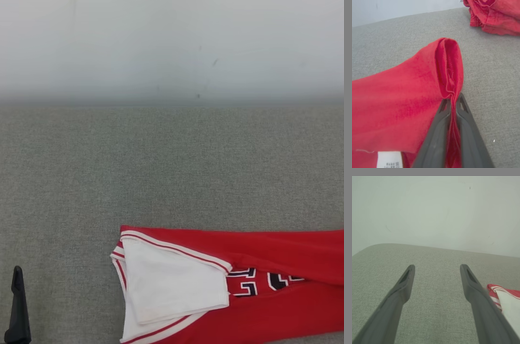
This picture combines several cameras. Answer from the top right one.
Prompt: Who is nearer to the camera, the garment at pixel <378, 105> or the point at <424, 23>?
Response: The garment at pixel <378, 105>.

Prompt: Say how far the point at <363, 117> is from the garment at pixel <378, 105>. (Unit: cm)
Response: 2.0 centimetres.

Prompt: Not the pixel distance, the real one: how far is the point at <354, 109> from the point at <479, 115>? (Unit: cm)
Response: 14.9 centimetres.

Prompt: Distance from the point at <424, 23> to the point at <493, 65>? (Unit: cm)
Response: 19.8 centimetres.

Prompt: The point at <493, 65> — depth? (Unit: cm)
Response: 16.2 centimetres.

